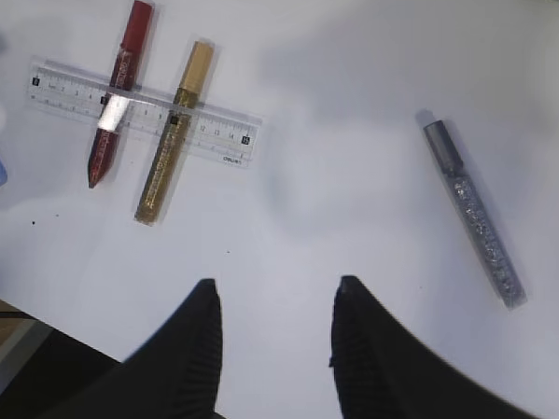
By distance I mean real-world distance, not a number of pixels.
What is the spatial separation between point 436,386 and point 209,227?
0.265 meters

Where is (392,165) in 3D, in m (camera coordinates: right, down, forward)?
(0.075, -0.029, 0.304)

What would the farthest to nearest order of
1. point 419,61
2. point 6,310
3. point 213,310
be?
point 6,310
point 419,61
point 213,310

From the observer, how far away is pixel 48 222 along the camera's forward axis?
34.3 cm

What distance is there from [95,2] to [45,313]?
231 millimetres

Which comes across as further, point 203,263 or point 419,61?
point 203,263

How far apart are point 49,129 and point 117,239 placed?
93 millimetres

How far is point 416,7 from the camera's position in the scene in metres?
0.288

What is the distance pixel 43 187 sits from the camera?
1.114 feet

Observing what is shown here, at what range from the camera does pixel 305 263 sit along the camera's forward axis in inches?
12.61

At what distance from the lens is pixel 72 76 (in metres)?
0.317

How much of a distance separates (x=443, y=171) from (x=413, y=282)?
3.05 inches

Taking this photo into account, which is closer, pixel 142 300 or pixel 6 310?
pixel 142 300

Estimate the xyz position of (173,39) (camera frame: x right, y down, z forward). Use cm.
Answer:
(-7.3, -11.6, 31.2)

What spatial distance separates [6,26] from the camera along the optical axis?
1.071 ft

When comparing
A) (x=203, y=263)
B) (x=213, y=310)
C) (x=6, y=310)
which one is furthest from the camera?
(x=6, y=310)

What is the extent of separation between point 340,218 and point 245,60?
0.125 m

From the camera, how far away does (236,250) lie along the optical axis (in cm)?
32.6

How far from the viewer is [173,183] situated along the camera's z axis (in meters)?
0.325

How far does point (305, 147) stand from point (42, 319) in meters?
0.239

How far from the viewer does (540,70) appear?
284 millimetres

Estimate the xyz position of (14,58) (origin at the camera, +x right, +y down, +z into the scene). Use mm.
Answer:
(-191, -109, 329)

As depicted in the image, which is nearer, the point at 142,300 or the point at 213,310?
the point at 213,310
